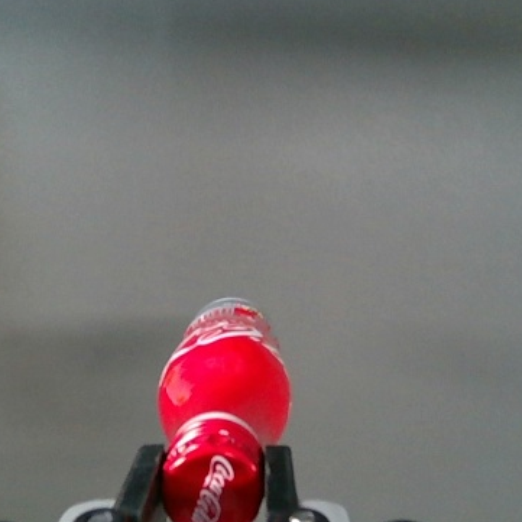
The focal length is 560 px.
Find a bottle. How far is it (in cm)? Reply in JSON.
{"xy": [224, 385], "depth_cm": 18.4}
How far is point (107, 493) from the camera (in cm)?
59.5
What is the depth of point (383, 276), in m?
0.561
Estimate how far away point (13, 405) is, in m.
0.579
